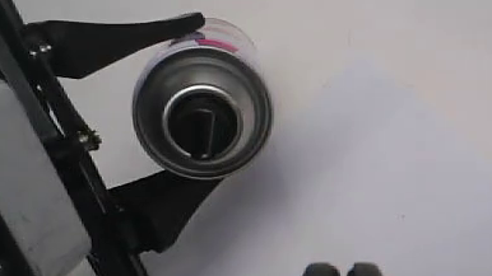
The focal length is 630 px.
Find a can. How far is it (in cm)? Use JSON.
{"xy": [202, 99], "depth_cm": 25.3}
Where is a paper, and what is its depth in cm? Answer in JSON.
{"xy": [369, 179], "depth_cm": 37.7}
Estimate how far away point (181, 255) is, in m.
0.424
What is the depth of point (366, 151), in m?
0.388
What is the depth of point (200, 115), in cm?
25.0
